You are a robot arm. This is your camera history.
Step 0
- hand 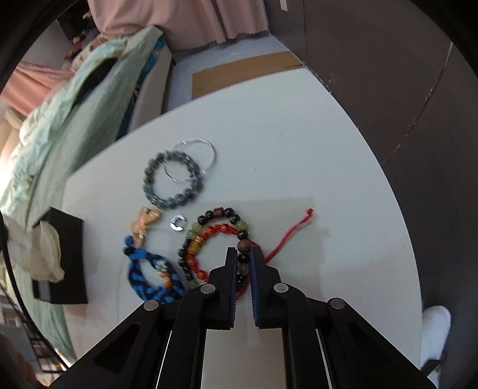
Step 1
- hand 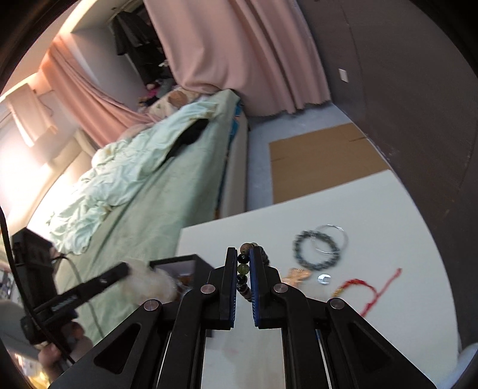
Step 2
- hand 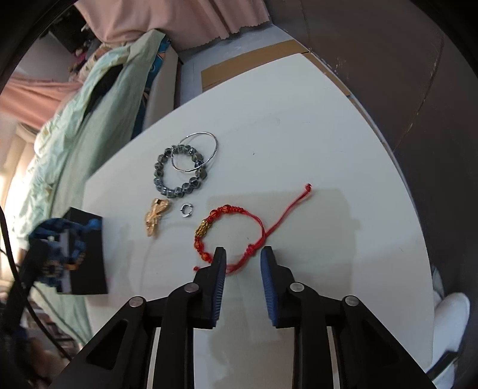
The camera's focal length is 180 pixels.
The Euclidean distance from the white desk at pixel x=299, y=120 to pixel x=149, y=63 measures 94 centimeters.
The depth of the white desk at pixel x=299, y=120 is 14 centimeters.
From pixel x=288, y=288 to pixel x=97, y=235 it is 26 centimeters.
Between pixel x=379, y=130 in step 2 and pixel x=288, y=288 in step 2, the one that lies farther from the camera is pixel x=379, y=130 in step 2.
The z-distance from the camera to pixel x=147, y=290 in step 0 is 13 centimeters.
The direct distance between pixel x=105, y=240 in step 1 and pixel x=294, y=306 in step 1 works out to 70 centimeters.
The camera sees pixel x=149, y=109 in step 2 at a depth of 58 centimeters.
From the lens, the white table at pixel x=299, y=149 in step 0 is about 14 centimeters away.
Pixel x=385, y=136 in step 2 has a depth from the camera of 48 centimeters.
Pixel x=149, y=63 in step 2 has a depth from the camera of 62 centimeters.
